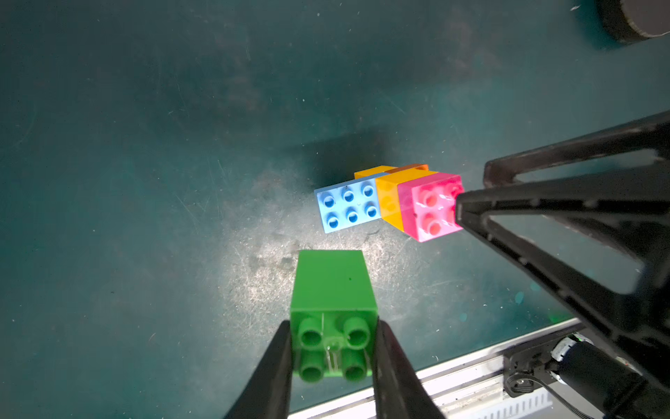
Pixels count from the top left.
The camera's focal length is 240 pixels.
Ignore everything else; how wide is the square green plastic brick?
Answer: 3.2 centimeters
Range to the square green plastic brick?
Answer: 8.6 centimeters
